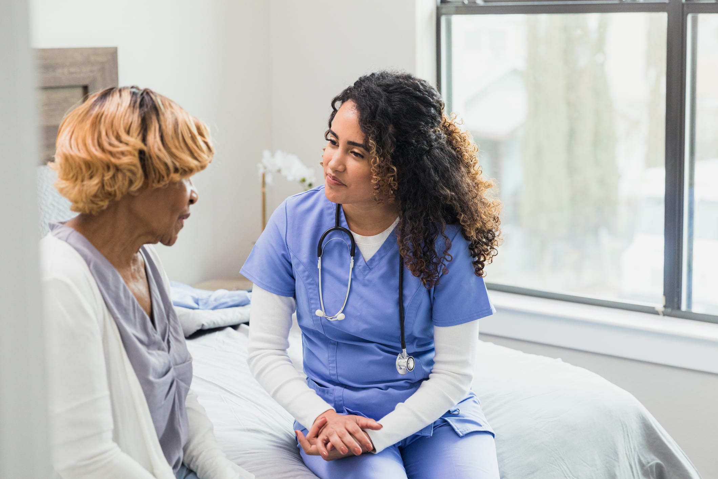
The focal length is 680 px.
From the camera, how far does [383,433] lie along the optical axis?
129 centimetres

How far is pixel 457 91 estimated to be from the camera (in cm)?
293

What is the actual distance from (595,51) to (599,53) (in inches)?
0.7

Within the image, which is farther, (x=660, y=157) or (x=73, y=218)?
(x=660, y=157)

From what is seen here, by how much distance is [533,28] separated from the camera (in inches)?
104

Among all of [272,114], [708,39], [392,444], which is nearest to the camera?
[392,444]

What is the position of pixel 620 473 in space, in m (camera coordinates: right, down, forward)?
(0.58, 0.52, 1.50)

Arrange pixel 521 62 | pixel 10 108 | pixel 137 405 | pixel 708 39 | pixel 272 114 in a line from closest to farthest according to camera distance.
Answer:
pixel 10 108, pixel 137 405, pixel 708 39, pixel 521 62, pixel 272 114

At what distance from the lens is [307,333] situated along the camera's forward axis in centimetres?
145

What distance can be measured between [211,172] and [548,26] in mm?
1503

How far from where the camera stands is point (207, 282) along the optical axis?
112 inches

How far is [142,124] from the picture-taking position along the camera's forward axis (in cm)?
76

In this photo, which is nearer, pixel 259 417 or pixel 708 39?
pixel 259 417

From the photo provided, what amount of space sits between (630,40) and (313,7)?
52.4 inches

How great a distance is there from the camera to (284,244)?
142cm

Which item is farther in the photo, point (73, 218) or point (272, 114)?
point (272, 114)

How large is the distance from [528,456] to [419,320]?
0.39m

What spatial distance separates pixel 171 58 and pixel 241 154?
541mm

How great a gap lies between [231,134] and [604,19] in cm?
160

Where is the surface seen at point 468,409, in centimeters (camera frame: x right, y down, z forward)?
(23, 36, 143)

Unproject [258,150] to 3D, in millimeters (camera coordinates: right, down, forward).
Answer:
(-469, -415, 3156)

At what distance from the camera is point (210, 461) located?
3.20 ft

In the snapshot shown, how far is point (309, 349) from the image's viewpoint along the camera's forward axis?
147 cm
